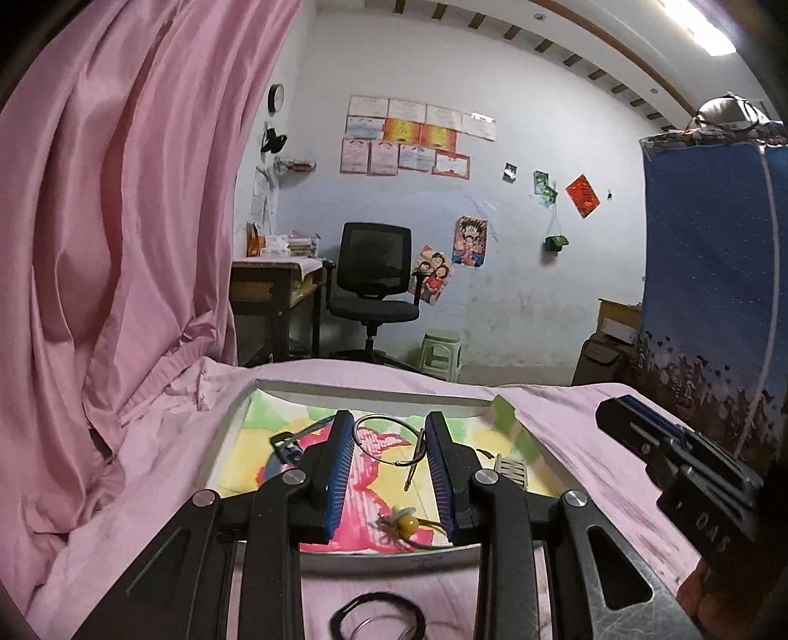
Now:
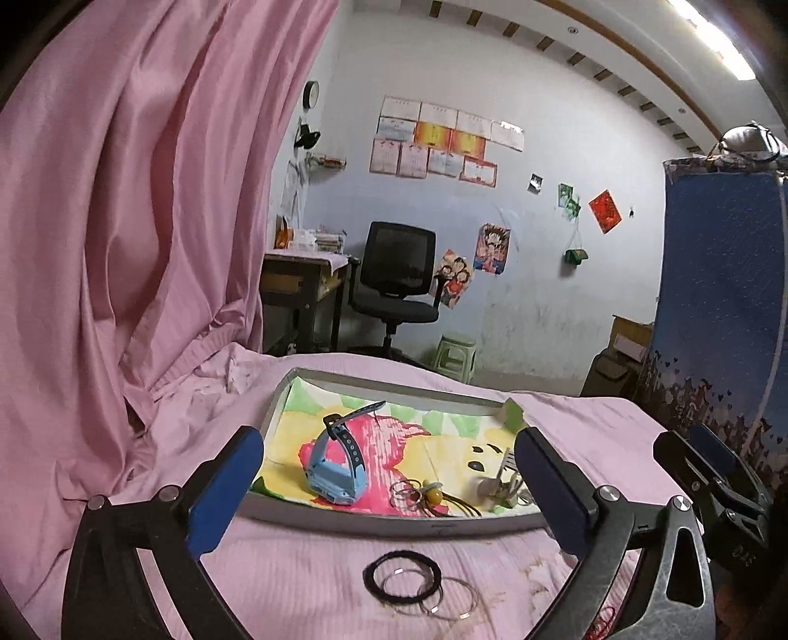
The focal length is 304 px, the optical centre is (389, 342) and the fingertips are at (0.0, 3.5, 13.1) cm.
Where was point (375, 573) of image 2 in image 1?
[343, 622]
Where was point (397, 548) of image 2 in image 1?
[370, 589]
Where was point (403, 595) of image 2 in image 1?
out of view
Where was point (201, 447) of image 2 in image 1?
[156, 473]
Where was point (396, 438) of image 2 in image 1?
[370, 452]
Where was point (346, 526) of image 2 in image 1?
[310, 565]
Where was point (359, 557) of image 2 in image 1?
[326, 604]
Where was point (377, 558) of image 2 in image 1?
[346, 603]
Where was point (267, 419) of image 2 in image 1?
[218, 439]
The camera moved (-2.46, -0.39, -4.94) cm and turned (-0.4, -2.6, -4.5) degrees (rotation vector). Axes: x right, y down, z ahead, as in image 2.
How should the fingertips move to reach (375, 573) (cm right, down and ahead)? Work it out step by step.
In image 1: (343, 622)
Lens distortion: too large to triangulate
Depth by eye ≈ 17.4 cm
Right of the camera ≈ -1.0 cm
Down from the camera ≈ 16.8 cm
From the fingertips = (right, down, depth) − fingertips = (-1.0, 16.8, 17.4) − (0.0, 3.5, 13.1) = (-1.0, 13.3, 4.3) cm
Between the fingers? no
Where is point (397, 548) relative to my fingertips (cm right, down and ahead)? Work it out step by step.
In image 1: (370, 589)
Lens distortion: too large to triangulate
Depth by eye ≈ 20.5 cm
Right of the camera ≈ 0.6 cm
Down from the camera ≈ 16.7 cm
From the fingertips = (right, down, depth) − fingertips = (0.6, 16.7, 20.5) − (0.0, 3.5, 13.1) = (0.6, 13.2, 7.4) cm
Between the fingers? no
